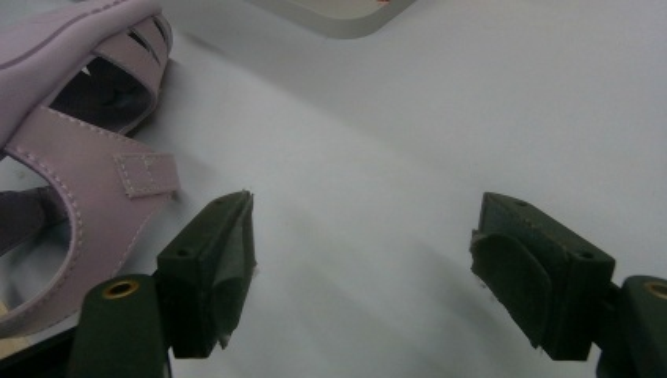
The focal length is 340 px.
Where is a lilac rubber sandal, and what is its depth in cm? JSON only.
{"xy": [84, 55], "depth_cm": 12.3}
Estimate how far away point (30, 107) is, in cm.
10.1
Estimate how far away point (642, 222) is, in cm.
13.0
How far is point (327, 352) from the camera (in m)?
0.111
